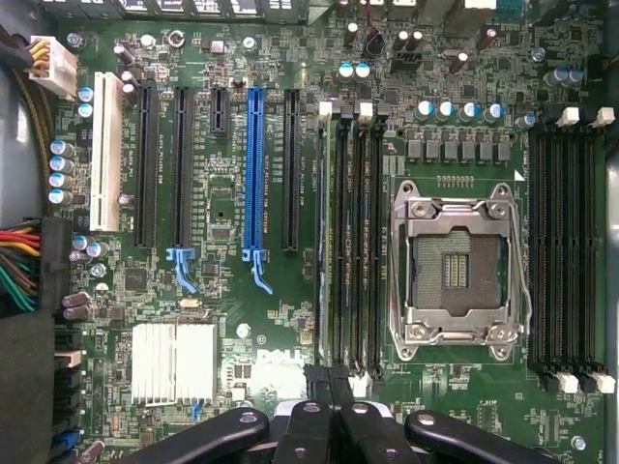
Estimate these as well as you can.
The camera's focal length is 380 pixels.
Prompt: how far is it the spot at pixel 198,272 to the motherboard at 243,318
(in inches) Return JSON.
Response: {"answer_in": 1.4}

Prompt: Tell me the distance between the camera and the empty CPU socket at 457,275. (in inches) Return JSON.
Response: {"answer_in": 8.7}

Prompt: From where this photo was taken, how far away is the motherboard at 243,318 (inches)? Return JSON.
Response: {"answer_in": 8.6}

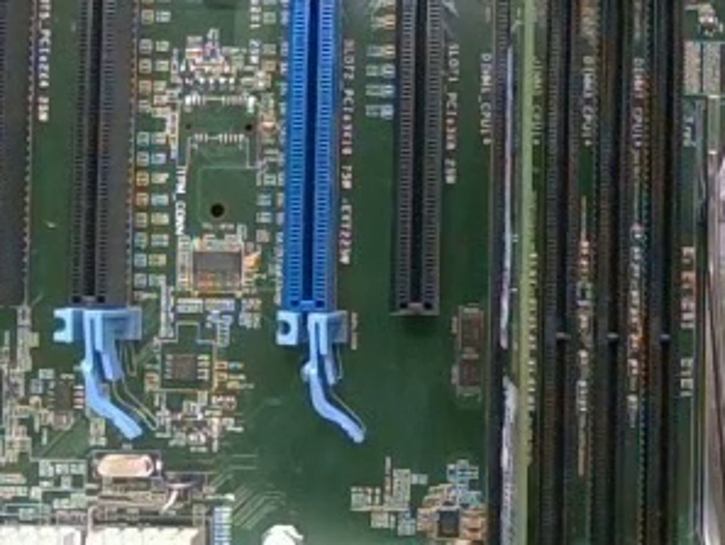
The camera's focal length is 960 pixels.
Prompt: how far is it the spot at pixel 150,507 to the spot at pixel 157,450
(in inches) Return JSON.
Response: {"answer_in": 0.4}

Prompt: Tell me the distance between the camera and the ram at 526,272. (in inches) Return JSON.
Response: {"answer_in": 7.1}

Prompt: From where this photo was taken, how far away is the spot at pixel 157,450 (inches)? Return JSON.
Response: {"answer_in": 7.7}

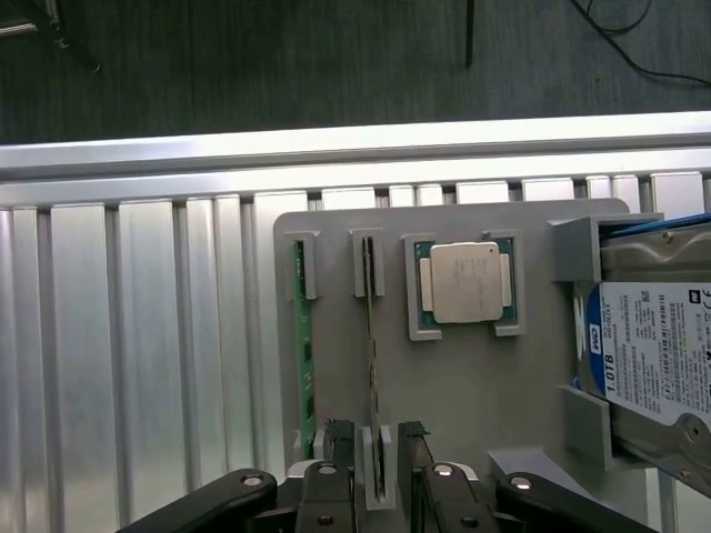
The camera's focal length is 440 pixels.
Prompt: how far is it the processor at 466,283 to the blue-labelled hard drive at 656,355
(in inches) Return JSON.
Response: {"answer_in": 3.6}

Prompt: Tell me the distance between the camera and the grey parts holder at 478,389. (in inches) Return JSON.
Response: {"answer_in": 9.8}

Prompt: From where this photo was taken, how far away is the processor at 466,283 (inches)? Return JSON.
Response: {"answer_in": 9.3}

